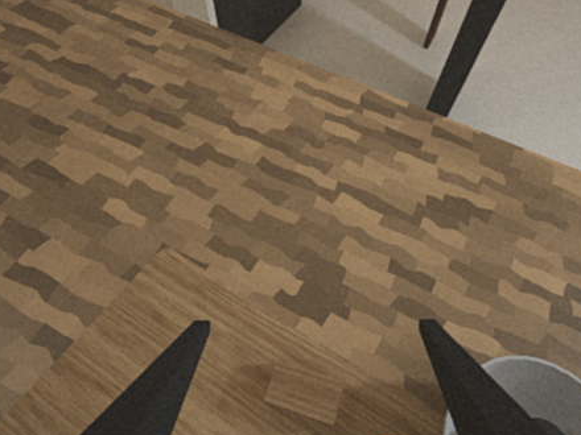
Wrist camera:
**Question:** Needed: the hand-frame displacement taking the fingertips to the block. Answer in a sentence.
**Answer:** In gripper coordinates, the offset from the fingertips to the block is 0.4 inches to the left, 6.2 inches down and 5.3 inches forward.

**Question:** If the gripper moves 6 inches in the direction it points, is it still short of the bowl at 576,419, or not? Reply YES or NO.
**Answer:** NO

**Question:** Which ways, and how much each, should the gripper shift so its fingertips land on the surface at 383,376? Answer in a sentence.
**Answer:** Seen from the gripper's frame, the fingertips reach the surface at 383,376 by moving 2.7 inches to the right, 6.6 inches down and 6.5 inches forward.

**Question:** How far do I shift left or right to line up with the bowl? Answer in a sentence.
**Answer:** The side offset from the fingertips to the bowl works out to 9.5 inches to the right.

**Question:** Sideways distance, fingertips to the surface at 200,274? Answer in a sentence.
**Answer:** Lining my fingers up with the surface at 200,274 takes a sideways move of 5.1 inches to the left.

